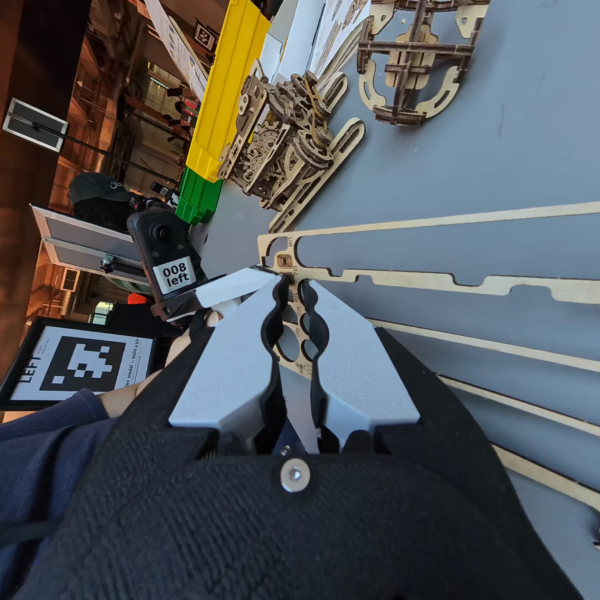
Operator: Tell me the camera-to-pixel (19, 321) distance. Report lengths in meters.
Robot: about 4.08 m
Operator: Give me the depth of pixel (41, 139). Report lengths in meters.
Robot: about 1.83 m
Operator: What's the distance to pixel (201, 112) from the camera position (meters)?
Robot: about 0.47 m
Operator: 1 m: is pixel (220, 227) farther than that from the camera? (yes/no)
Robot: no
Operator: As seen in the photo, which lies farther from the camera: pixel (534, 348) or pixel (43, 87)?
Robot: pixel (43, 87)
